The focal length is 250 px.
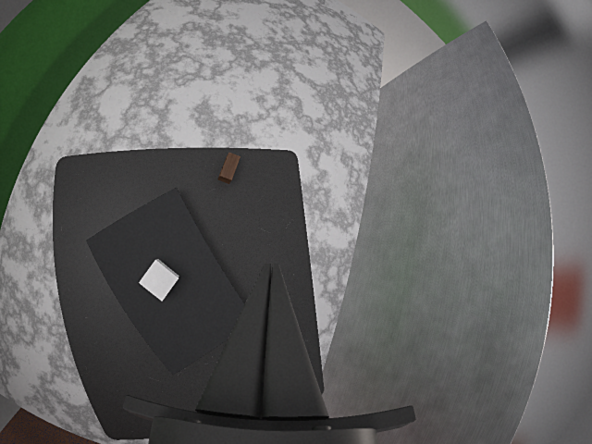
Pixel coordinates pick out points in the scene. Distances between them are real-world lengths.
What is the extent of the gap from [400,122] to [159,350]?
941 millimetres

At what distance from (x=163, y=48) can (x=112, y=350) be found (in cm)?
55.0

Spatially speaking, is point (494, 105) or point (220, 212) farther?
point (494, 105)

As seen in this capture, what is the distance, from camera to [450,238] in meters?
0.49

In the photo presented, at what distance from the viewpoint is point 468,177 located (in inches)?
19.32

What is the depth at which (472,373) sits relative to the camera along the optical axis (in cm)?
32.3

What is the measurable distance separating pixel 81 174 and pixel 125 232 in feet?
0.44

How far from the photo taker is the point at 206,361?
341 millimetres

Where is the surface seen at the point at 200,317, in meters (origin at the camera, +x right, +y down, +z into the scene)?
(-0.138, 0.138, 0.322)

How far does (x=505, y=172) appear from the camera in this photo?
39.8cm

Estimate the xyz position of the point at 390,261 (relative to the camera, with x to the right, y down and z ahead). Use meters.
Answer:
(0.260, 0.108, 0.643)

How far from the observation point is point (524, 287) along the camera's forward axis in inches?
11.86

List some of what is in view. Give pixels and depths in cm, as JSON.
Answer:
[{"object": "block", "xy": [159, 279], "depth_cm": 27.3}, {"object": "box", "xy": [192, 298], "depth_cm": 32.2}]

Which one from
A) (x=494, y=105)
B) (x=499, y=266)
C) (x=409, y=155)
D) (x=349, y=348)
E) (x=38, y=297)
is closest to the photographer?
(x=38, y=297)

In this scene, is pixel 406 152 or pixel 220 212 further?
pixel 406 152

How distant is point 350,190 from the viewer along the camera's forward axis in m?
0.51

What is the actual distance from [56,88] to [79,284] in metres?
0.54

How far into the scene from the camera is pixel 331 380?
2.119ft
